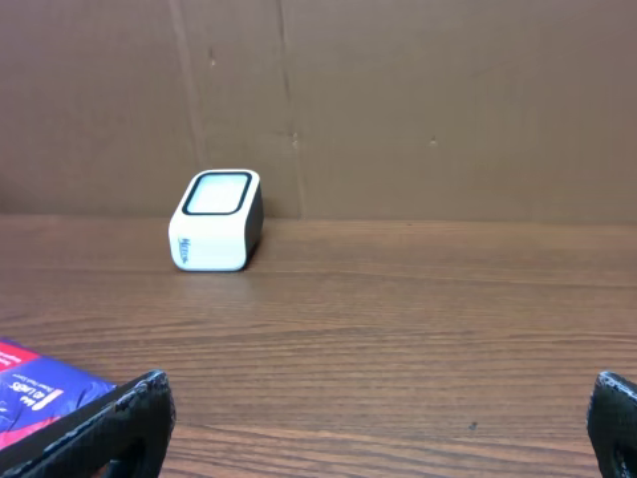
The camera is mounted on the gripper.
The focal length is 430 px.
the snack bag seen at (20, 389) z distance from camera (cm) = 26.5
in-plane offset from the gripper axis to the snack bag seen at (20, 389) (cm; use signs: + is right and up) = -22.3, -12.5
